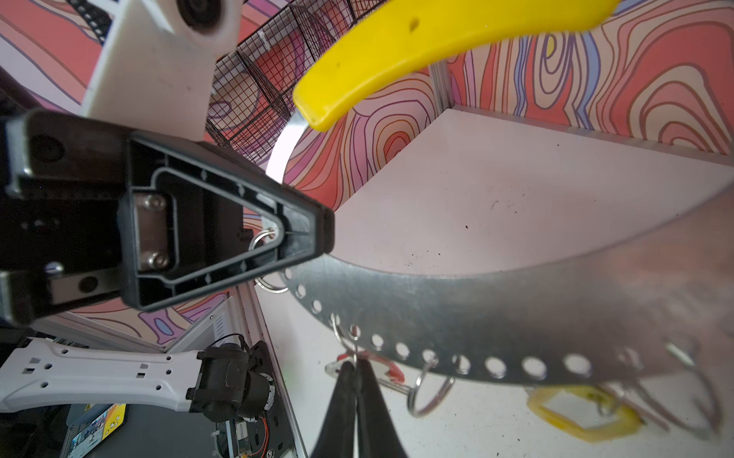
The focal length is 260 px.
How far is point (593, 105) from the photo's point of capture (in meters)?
0.479

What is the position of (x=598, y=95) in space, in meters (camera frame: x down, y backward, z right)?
(-0.226, -0.464, 0.445)

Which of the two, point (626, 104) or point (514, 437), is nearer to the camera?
point (514, 437)

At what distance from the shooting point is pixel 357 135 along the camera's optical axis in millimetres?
687

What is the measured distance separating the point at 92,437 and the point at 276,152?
0.871 meters

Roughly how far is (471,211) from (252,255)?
0.492 m

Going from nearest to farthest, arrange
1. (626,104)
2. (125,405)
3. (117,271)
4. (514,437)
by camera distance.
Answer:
1. (117,271)
2. (514,437)
3. (626,104)
4. (125,405)

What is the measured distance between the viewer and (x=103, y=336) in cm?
55.7

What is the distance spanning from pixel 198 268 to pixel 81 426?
878mm

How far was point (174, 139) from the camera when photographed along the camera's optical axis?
0.100 metres

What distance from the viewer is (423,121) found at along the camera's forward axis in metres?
0.775

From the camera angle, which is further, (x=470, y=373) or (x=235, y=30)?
(x=235, y=30)

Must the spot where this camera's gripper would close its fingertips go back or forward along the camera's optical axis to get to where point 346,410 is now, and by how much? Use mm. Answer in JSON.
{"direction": "back", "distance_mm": 25}

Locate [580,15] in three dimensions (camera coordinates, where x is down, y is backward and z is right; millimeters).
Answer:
(-38, -49, 44)

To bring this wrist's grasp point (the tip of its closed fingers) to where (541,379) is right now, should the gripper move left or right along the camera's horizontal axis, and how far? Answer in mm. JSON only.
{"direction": "right", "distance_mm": 44}

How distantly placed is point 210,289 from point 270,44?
526 mm

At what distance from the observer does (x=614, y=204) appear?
0.395 meters

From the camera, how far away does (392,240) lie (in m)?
0.548

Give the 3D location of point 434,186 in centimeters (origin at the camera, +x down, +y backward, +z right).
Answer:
(-8.8, -58.2, 18.6)

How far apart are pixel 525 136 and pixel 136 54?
0.650 m

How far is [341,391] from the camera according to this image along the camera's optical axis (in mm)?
76

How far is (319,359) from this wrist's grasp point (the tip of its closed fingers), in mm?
408

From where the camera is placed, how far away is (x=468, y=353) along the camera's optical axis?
6.5cm

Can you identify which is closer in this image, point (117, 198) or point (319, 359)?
point (117, 198)

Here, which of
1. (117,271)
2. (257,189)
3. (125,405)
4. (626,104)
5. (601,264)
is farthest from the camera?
(125,405)

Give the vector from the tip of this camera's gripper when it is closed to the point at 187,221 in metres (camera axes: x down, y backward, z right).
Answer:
(-0.053, -0.011, -0.066)
